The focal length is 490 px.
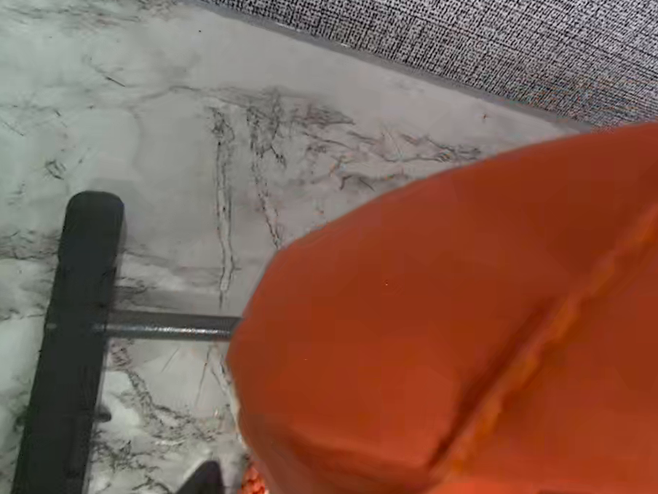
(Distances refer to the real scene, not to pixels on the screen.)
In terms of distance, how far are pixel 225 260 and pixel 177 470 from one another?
10.5 cm

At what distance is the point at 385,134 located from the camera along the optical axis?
1.241 feet

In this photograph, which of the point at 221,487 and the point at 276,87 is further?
the point at 276,87

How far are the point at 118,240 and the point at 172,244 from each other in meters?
0.038

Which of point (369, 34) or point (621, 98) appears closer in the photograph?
point (369, 34)

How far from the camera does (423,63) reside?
439 millimetres

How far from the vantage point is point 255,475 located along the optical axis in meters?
0.265

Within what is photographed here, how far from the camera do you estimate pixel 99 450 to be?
0.817ft

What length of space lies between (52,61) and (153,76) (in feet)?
0.184

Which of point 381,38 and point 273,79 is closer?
point 273,79

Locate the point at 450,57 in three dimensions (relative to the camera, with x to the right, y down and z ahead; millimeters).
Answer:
(115, -166, 433)

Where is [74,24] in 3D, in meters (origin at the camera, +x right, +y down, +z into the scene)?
(-0.160, -0.133, 0.316)

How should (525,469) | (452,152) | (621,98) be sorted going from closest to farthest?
(525,469), (452,152), (621,98)

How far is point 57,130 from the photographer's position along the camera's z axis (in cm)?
29.1

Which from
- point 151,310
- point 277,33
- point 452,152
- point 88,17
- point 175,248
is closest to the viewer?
point 151,310

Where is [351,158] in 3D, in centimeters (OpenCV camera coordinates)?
(1.9, -6.2, 35.9)

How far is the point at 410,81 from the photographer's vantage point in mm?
409

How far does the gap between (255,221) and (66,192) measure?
0.341 ft

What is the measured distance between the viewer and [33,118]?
0.943ft

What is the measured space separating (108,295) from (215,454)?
93mm

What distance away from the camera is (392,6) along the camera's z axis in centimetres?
39.3

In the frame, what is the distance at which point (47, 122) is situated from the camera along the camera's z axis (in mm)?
290

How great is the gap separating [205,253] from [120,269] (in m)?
0.045
